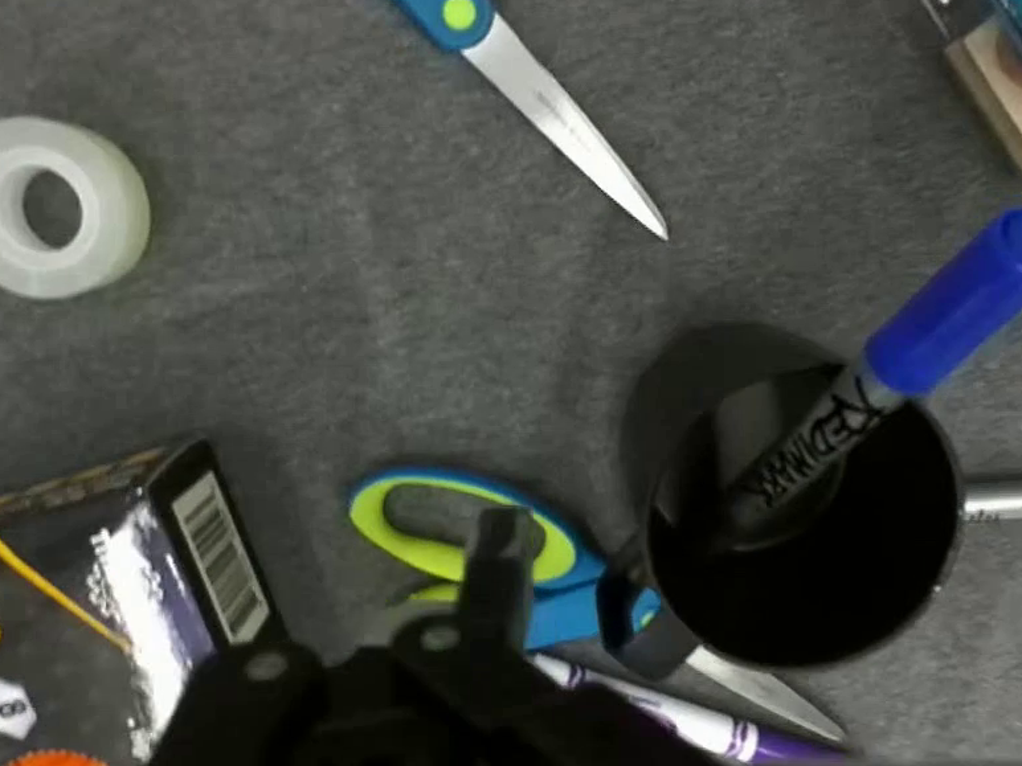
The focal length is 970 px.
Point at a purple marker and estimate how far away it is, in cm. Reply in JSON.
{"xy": [727, 736], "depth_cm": 36.0}
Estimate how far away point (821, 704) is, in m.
0.38
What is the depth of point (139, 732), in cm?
29.5
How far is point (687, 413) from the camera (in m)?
0.28
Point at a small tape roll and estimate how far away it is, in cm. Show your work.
Location: (20, 147)
Edges: (29, 296), (63, 125)
Size in the image = √((63 − 29)² + (296 − 125)²) = 174 px
True size ≈ 5.4 cm
Depth = focal length × true size / size in the image = 970 × 5.4 / 174 = 30.1 cm
